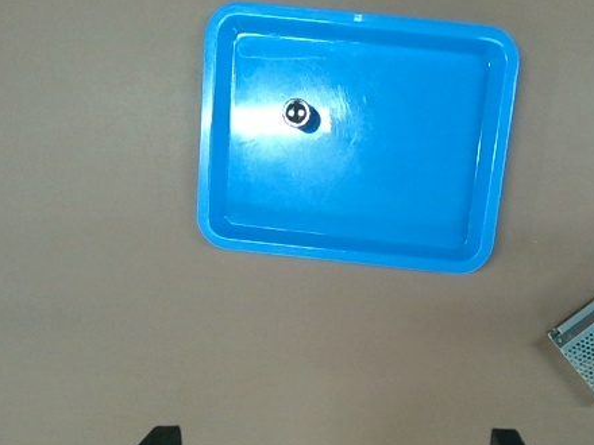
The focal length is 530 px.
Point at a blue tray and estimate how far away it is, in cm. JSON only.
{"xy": [354, 146], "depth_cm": 59.6}
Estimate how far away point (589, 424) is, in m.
0.65
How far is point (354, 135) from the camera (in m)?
0.59
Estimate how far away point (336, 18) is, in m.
0.54
